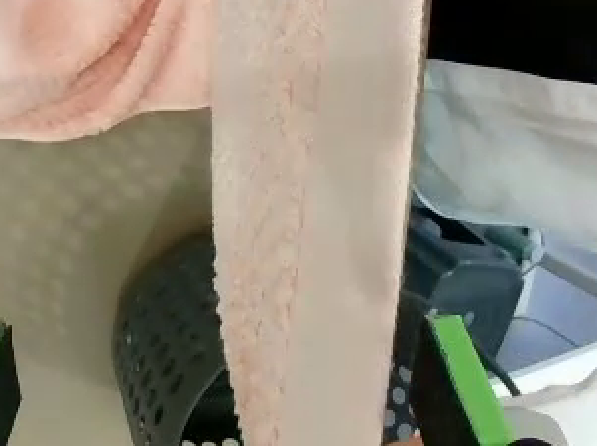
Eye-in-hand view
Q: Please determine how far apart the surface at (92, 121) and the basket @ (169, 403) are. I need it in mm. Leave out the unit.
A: 208
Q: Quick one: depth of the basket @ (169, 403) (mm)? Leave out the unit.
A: 414
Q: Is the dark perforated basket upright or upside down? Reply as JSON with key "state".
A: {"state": "upright"}
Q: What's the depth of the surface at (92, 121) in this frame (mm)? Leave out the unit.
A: 490
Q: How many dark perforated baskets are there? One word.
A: One
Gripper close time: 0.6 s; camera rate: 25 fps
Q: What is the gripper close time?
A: 0.6 s
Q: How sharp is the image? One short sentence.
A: The image is somewhat soft and blurry.
